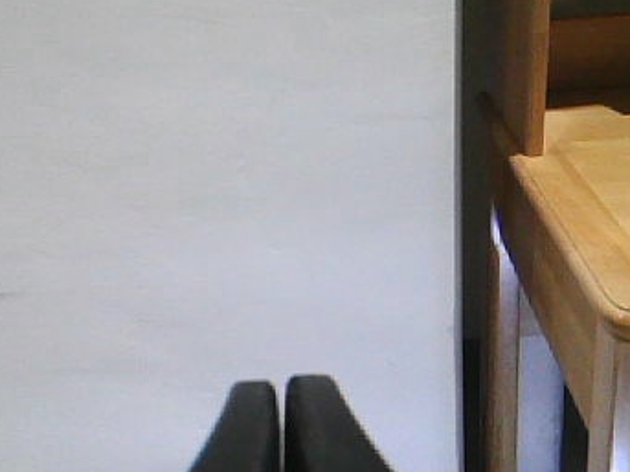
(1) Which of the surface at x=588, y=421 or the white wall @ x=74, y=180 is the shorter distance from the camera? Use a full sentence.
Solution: Comparing how far the surface at x=588, y=421 and the white wall @ x=74, y=180 are from the camera, the nearer is the surface at x=588, y=421.
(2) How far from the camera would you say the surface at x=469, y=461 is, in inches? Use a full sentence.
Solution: The z-distance from the camera to the surface at x=469, y=461 is 48.2 inches.
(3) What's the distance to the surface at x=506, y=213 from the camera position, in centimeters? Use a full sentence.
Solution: The estimated depth of the surface at x=506, y=213 from the camera is 90.9 centimeters.
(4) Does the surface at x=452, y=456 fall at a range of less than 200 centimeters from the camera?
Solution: Yep.
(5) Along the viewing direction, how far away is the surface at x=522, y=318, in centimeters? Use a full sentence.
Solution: The camera is separated from the surface at x=522, y=318 by 110.3 centimeters.
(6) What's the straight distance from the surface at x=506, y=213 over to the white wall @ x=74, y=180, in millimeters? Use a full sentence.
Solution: The actual distance between the surface at x=506, y=213 and the white wall @ x=74, y=180 is close to 419 millimeters.
